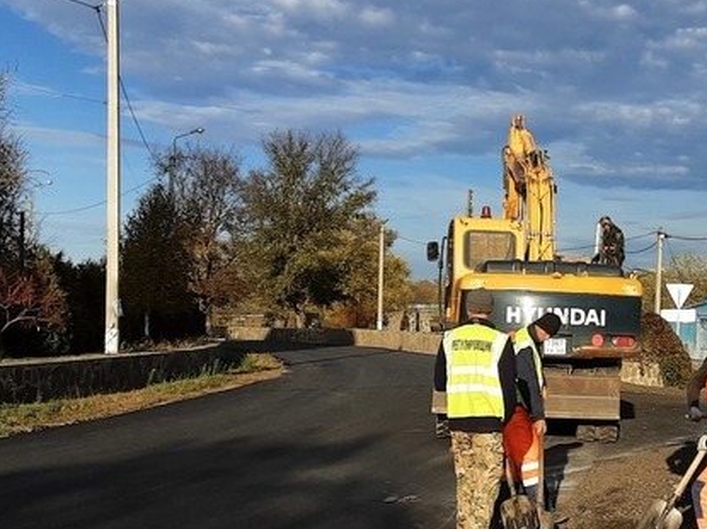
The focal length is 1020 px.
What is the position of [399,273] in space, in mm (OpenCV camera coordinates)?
(3528, 657, 77592)

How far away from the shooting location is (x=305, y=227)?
6600 centimetres

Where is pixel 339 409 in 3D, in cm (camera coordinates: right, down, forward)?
(-23, 256, 1807)

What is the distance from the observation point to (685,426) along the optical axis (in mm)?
16423

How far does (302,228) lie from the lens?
66.0 meters

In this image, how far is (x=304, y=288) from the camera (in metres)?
66.0

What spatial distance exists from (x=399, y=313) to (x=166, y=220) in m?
45.1

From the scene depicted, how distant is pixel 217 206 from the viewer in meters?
60.7

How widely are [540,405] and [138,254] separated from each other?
73.2 feet

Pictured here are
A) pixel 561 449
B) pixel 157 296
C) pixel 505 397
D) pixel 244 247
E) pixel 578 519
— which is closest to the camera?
pixel 505 397

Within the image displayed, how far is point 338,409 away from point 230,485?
792 cm

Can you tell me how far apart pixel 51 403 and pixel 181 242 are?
1276 centimetres

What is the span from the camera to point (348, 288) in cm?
6635

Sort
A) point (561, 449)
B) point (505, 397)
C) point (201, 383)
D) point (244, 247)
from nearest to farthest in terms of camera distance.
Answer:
point (505, 397)
point (561, 449)
point (201, 383)
point (244, 247)

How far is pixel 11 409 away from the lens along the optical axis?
15.6 metres

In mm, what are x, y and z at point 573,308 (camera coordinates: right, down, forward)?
(2892, 584, 13248)

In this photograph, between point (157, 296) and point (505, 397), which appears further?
point (157, 296)

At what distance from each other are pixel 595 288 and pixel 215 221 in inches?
1720

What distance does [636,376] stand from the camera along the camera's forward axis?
26004 mm

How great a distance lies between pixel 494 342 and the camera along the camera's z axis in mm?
7144

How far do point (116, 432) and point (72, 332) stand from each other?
1375cm

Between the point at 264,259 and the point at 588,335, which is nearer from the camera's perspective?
the point at 588,335

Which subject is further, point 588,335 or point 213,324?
point 213,324
